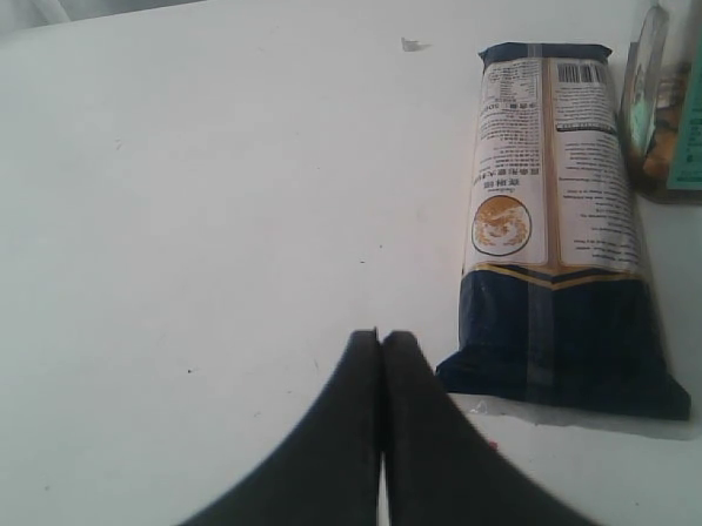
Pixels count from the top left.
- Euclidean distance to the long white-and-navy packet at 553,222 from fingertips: 186 millimeters.
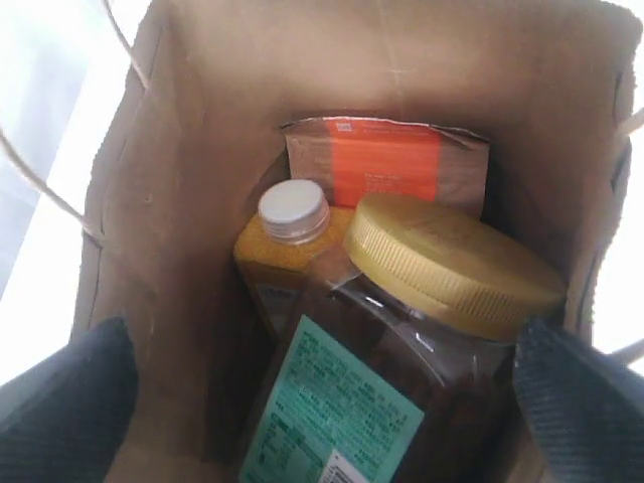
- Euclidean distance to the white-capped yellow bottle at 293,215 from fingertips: 184 millimeters.
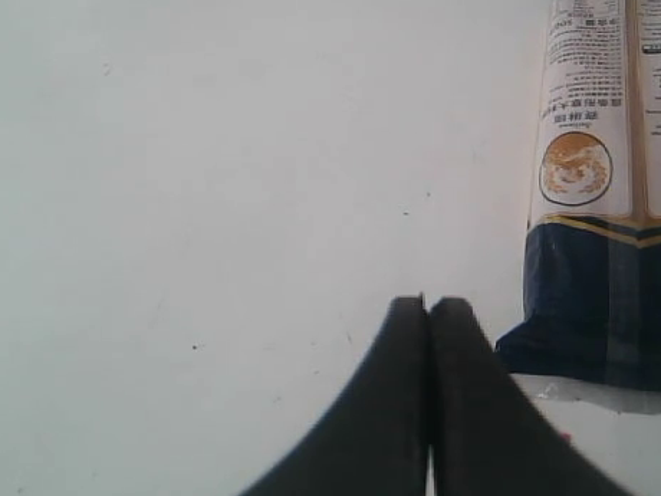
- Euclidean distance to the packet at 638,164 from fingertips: 186 millimeters.
